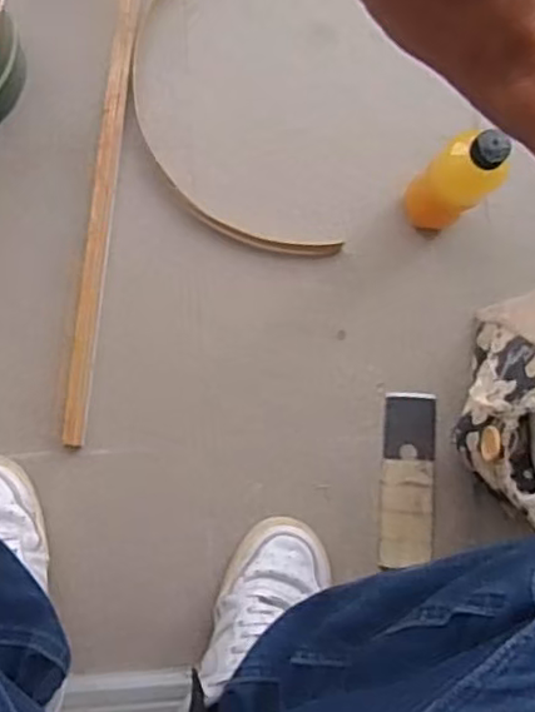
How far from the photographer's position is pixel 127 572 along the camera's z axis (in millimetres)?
733

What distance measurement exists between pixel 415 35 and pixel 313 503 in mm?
563

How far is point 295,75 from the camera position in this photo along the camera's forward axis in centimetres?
78.4

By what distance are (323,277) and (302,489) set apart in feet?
0.70

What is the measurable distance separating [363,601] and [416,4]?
1.327 ft

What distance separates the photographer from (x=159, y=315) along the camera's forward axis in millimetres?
754

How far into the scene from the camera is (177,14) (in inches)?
31.39

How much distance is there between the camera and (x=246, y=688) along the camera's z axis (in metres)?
0.55

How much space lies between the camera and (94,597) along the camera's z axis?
72.1cm

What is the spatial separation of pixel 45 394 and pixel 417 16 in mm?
573

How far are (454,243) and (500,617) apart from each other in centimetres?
48.6

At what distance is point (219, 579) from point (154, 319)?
25.8 cm

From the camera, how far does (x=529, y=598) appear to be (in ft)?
1.21

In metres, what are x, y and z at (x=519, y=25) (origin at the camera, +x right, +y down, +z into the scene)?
(0.077, -0.103, 0.241)

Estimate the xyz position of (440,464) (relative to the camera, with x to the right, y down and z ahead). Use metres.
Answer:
(0.166, 0.105, 0.774)

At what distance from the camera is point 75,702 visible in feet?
2.26

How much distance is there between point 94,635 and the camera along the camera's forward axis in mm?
714

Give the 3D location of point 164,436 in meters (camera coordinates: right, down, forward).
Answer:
(-0.104, 0.077, 0.755)
